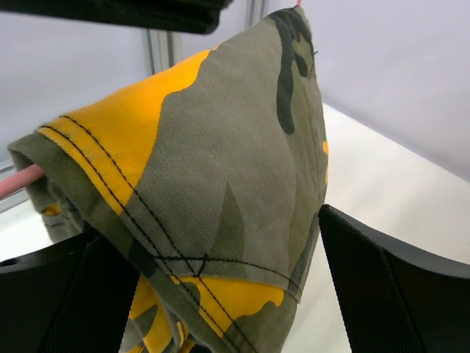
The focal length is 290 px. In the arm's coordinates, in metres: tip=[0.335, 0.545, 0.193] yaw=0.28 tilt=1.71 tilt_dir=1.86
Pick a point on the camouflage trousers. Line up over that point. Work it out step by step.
Camouflage trousers: pixel (220, 184)
Going straight down, the gripper lands at: (236, 211)
Offset right in the image ≈ -0.008 m
Offset up in the image ≈ -0.003 m
Image right, in the arm's axes = (cos(yaw), sin(yaw)) = (cos(0.28), sin(0.28)) = (0.961, 0.276)
Image up, in the arm's axes = (-sin(yaw), cos(yaw)) = (-0.276, 0.961)
Move = offset right * image right + offset up * image up = -0.008 * (0.961, 0.276) + (-0.003) * (-0.276, 0.961) = (-0.007, -0.005) m
Target = tip + move = (0.335, 0.545) + (-0.007, -0.005) = (0.328, 0.540) m
Distance to move = sqrt((-0.007)^2 + (-0.005)^2) = 0.009 m
Already lined up (within 0.02 m)? 0.009 < 0.02, so yes
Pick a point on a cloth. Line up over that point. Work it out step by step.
Cloth: pixel (235, 294)
Going straight down, the gripper lands at: (236, 211)
Offset right in the image ≈ 0.001 m
Offset up in the image ≈ -0.035 m
Image right, in the arm's axes = (cos(yaw), sin(yaw)) = (cos(0.28), sin(0.28)) = (0.961, 0.276)
Image up, in the arm's axes = (-sin(yaw), cos(yaw)) = (-0.276, 0.961)
Move = offset right * image right + offset up * image up = 0.001 * (0.961, 0.276) + (-0.035) * (-0.276, 0.961) = (0.011, -0.033) m
Target = tip + move = (0.335, 0.545) + (0.011, -0.033) = (0.346, 0.512) m
Distance to move = sqrt(0.011^2 + (-0.033)^2) = 0.035 m
Already lined up (within 0.02 m)? 0.035 >= 0.02, so no
